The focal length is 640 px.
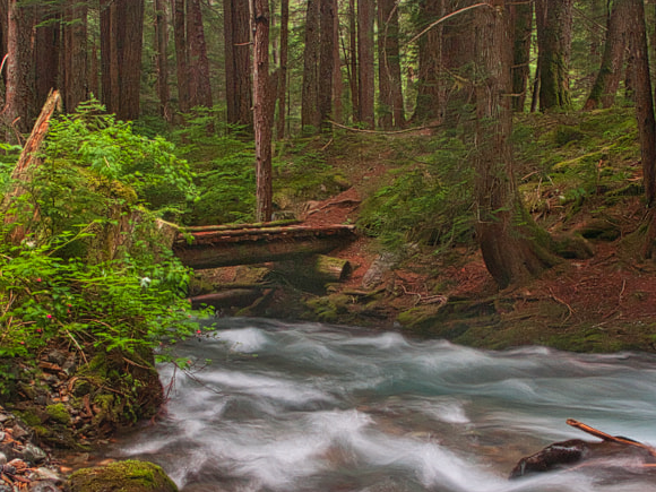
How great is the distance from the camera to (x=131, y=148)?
6.11 meters

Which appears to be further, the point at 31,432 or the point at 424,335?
the point at 424,335

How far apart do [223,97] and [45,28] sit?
51.2ft

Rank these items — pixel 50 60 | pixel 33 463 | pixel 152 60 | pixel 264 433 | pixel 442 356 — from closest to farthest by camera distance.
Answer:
1. pixel 33 463
2. pixel 264 433
3. pixel 442 356
4. pixel 50 60
5. pixel 152 60

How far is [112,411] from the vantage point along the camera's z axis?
5.49 meters

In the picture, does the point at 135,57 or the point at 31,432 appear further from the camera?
the point at 135,57

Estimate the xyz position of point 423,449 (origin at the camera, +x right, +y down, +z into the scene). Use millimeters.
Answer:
(876, 1863, 5745)

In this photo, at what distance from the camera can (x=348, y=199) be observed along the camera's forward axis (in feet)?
49.6

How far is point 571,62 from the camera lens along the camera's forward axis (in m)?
23.9

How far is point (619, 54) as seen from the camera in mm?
15540

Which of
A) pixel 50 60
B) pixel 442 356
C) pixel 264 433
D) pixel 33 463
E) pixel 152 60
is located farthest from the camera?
pixel 152 60

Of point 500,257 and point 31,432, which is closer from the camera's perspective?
point 31,432

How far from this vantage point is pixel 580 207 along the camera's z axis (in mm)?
10548

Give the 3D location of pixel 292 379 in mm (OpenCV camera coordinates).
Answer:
(-464, 1769, 8456)

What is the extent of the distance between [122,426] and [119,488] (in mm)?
1552

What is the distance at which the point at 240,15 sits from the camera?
1791cm

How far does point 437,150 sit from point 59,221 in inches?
198

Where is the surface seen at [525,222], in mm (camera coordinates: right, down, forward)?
(2903, -349, 9155)

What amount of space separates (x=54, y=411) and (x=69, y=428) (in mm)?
171

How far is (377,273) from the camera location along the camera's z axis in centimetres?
1162

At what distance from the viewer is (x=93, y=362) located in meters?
5.54

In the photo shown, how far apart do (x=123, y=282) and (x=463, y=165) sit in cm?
517

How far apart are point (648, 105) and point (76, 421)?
8.41 metres
